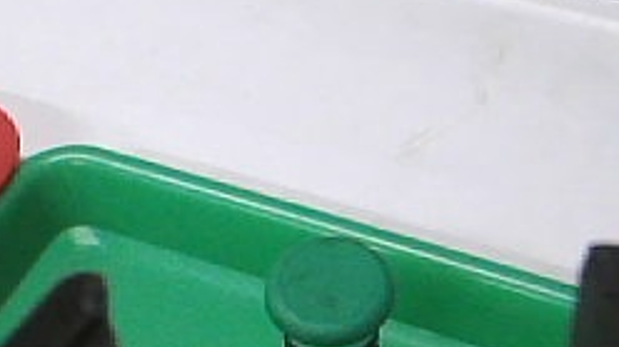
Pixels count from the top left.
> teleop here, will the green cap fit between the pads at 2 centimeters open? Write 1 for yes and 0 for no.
0
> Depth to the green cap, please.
35.9 centimeters
